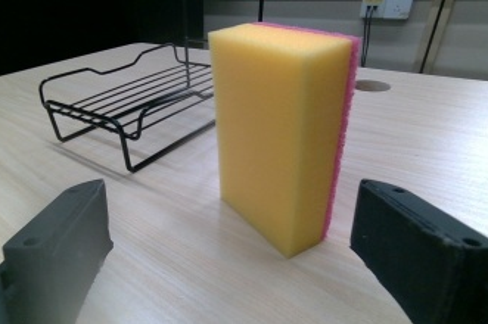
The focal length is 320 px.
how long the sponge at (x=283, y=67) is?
My estimate is 11.1 centimetres.
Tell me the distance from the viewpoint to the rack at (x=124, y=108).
38.7 centimetres from the camera.
